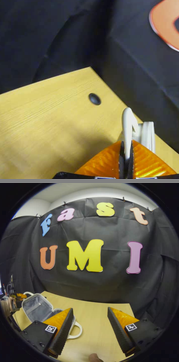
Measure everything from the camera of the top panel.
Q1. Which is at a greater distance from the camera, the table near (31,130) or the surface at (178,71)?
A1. The surface at (178,71).

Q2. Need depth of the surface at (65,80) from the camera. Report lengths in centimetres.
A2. The camera is 43.5 centimeters from the surface at (65,80).

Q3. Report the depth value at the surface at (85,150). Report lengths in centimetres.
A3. 27.6 centimeters or so.

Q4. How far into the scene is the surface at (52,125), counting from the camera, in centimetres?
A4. Somewhere near 28.4 centimeters.

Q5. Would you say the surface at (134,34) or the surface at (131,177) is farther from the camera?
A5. the surface at (134,34)

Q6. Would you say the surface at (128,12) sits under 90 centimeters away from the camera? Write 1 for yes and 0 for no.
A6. 1

